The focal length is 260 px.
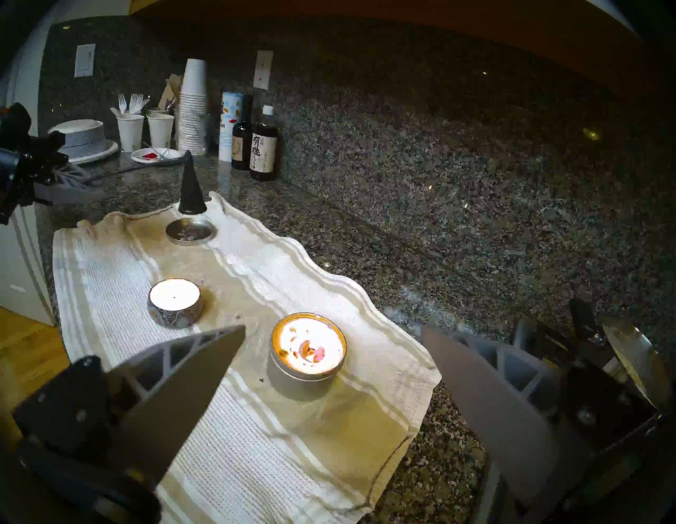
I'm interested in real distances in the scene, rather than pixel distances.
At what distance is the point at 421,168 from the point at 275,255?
1.184 feet

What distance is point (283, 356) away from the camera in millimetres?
243

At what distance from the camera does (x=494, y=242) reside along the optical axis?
50.2 cm

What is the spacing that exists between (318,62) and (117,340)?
708 mm

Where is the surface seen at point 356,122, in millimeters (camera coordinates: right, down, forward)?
(56, -327, 591)

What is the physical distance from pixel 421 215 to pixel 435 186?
7.2 centimetres

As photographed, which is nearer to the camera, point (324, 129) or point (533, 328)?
point (533, 328)

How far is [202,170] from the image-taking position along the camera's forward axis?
71.7 centimetres

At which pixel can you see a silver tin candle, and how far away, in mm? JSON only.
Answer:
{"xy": [307, 353], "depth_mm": 258}

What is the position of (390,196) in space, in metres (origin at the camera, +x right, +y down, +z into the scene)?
(0.137, -0.152, 0.604)

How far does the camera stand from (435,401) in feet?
0.96

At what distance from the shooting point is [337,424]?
24.3cm

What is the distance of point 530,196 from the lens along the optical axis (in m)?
0.43

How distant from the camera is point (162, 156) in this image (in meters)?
0.71

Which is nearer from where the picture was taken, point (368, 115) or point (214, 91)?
point (368, 115)

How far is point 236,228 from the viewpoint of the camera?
19.56 inches

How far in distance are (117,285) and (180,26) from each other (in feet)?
3.44

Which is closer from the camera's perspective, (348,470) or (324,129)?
(348,470)
